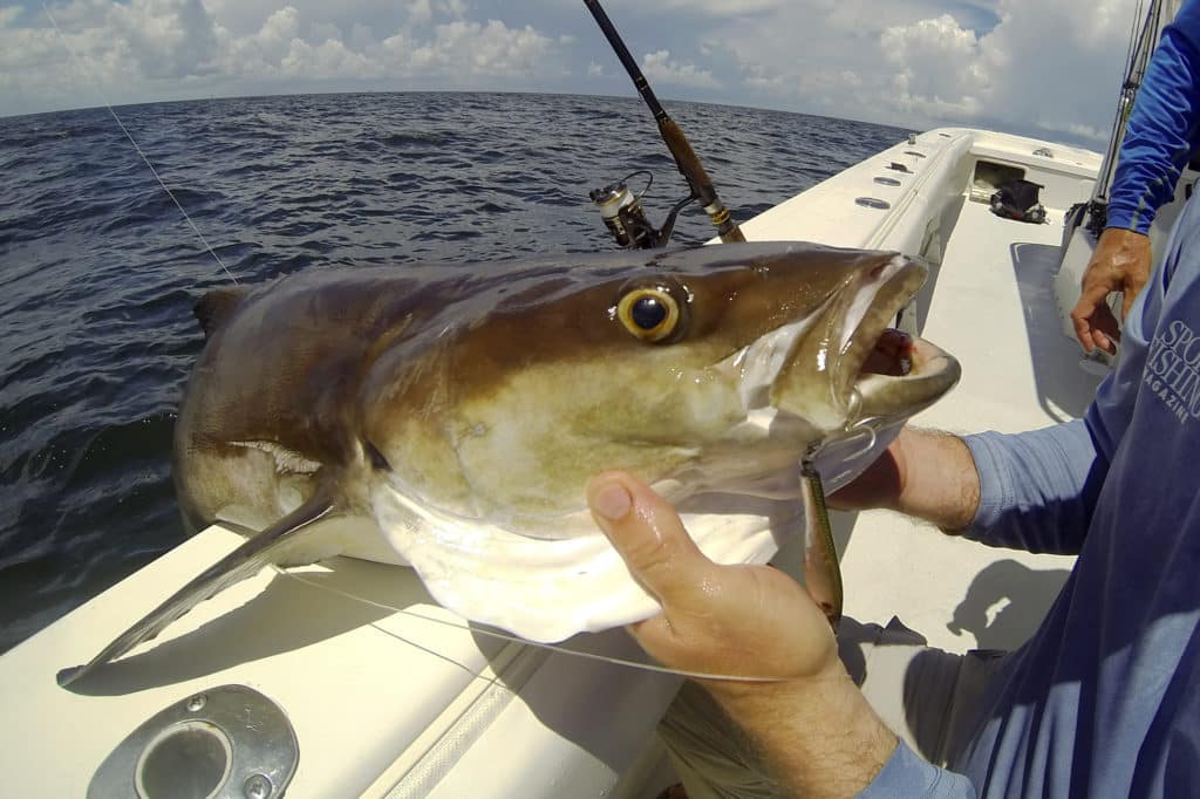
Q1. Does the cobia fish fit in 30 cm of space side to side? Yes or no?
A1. Yes

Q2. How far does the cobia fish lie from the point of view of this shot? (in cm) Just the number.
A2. 38.0

